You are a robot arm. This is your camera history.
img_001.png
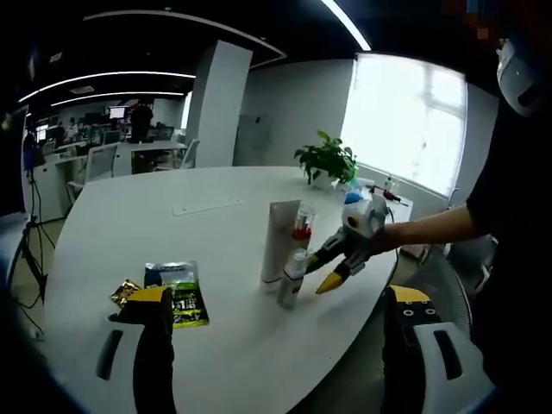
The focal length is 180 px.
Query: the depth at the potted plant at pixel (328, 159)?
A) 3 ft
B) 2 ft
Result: A) 3 ft
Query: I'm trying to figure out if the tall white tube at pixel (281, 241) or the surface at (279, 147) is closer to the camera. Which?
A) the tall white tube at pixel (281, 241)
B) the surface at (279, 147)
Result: A) the tall white tube at pixel (281, 241)
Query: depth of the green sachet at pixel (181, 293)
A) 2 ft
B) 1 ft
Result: B) 1 ft
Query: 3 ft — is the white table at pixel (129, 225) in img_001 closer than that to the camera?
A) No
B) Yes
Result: B) Yes
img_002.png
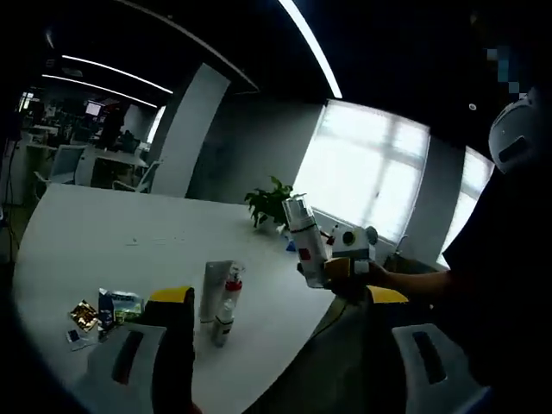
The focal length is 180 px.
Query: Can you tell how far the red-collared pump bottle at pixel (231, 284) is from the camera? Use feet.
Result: 1 ft.
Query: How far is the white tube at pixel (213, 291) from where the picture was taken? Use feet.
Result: 1 ft.
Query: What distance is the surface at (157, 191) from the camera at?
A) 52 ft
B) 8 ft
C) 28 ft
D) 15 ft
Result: B) 8 ft
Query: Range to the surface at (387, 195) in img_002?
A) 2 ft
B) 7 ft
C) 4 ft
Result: B) 7 ft
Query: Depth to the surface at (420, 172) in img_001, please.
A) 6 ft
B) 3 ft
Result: A) 6 ft
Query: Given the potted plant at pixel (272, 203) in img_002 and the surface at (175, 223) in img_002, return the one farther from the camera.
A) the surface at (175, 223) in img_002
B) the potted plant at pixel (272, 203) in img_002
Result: B) the potted plant at pixel (272, 203) in img_002
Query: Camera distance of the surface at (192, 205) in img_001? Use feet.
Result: 2 ft.
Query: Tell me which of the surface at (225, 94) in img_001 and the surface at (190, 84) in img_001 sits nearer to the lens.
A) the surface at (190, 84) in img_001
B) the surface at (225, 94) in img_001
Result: B) the surface at (225, 94) in img_001
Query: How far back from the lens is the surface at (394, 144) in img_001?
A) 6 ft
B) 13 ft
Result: A) 6 ft
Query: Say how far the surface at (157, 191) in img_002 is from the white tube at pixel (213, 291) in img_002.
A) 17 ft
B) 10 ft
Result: B) 10 ft
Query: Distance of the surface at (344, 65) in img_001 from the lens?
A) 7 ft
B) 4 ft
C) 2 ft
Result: A) 7 ft
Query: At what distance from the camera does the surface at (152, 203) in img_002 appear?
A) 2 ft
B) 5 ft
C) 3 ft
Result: C) 3 ft
